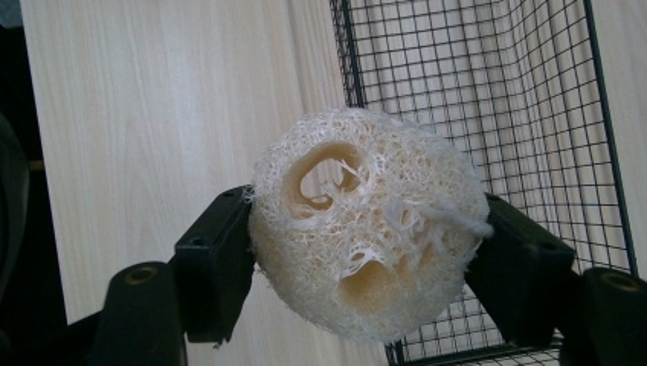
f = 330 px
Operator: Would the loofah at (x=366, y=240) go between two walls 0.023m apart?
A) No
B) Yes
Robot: A
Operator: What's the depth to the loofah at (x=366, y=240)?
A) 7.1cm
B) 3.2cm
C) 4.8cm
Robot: A
